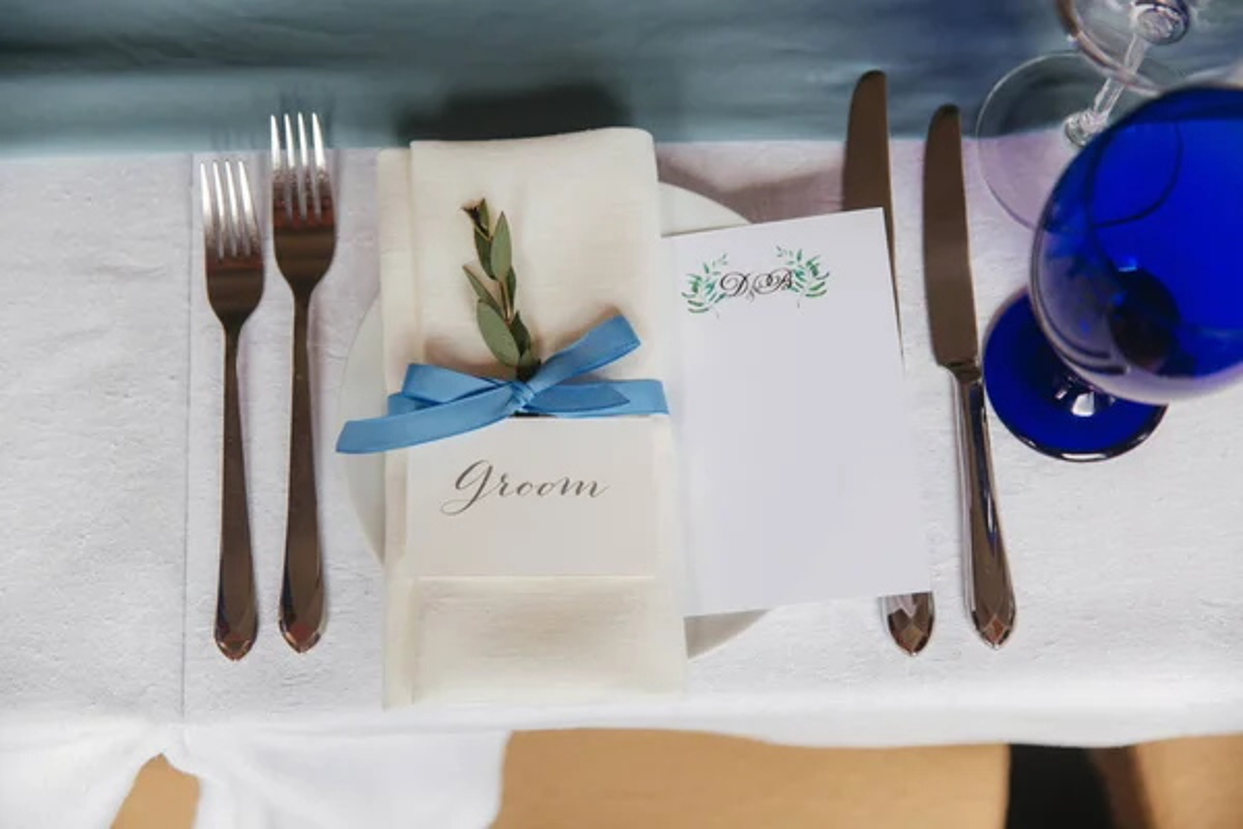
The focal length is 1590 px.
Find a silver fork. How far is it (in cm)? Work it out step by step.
Position in the image: (301, 274)
Edges: (301, 117), (305, 651)
Size in the image = √((305 - 301)² + (651 - 117)²) = 534 px
Actual size ≈ 21.3 cm
Distance from the camera = focal length · actual size / size in the image = 1590 · 21.3 / 534 = 63.4 cm
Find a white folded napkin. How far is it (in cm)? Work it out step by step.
Position in the image: (558, 303)
Edges: (521, 141), (533, 701)
Size in the image = √((533 - 521)² + (701 - 141)²) = 560 px
Actual size ≈ 21.0 cm
Distance from the camera = focal length · actual size / size in the image = 1590 · 21.0 / 560 = 59.6 cm
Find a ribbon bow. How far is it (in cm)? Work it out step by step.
Position in the image: (500, 396)
Edges: (342, 430), (653, 380)
Size in the image = √((653 - 342)² + (430 - 380)²) = 315 px
Actual size ≈ 11.4 cm
Distance from the camera = focal length · actual size / size in the image = 1590 · 11.4 / 315 = 57.5 cm
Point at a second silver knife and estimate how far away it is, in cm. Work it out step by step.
Position in the image: (879, 195)
Edges: (866, 75), (912, 655)
Size in the image = √((912 - 866)² + (655 - 75)²) = 582 px
Actual size ≈ 23.3 cm
Distance from the camera = focal length · actual size / size in the image = 1590 · 23.3 / 582 = 63.7 cm
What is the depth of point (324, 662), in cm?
59.5
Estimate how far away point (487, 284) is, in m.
0.597
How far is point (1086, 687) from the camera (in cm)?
59.8
